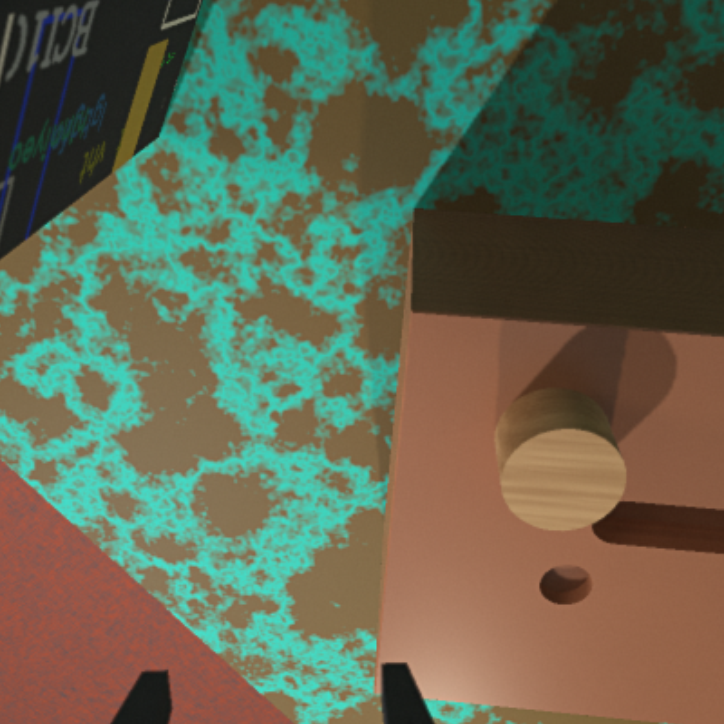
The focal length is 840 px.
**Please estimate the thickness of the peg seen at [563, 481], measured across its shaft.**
roughly 2.6 cm

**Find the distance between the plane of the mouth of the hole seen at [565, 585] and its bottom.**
roughly 0.5 cm

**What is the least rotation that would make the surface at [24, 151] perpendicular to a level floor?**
roughly 0 degrees

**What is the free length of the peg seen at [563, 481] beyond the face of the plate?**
roughly 1.8 cm

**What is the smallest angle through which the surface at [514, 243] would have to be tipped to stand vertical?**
roughly 0 degrees

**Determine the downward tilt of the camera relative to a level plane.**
roughly 63 degrees

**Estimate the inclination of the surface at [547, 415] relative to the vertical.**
roughly 0 degrees

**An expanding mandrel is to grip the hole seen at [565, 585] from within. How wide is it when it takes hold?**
roughly 1.3 cm

